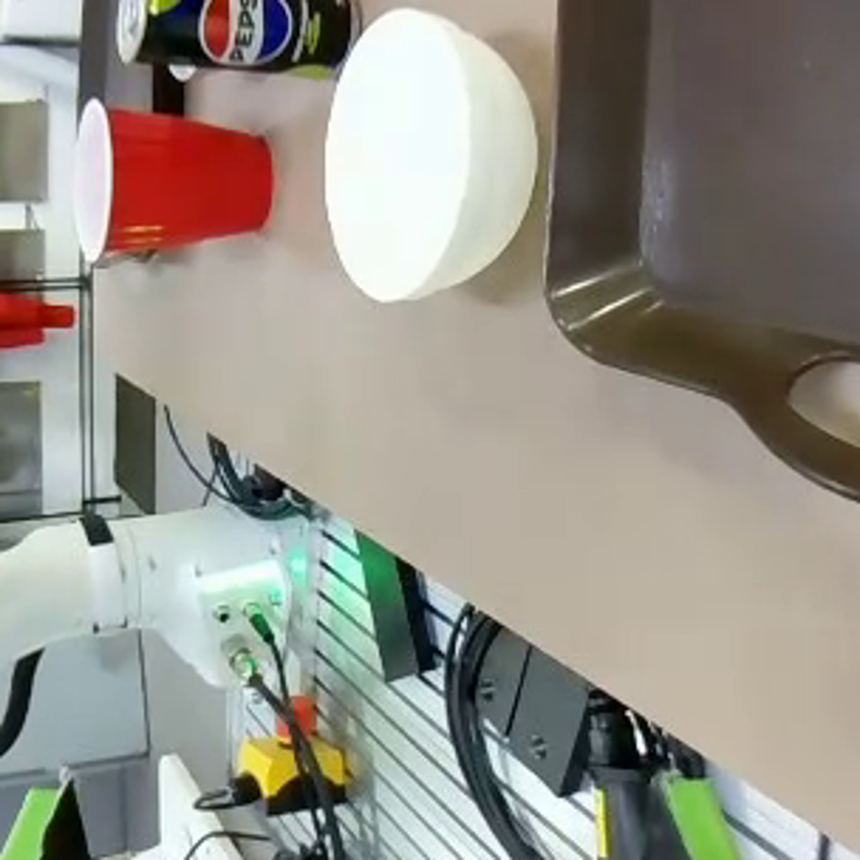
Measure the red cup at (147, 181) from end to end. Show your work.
Actual size: about 12.2 cm
Edge pixels: (74, 181), (272, 181)
Size in the image = 272 - 74 = 198 px
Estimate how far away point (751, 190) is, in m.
0.279
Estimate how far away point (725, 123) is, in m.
0.284
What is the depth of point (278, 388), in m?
0.629
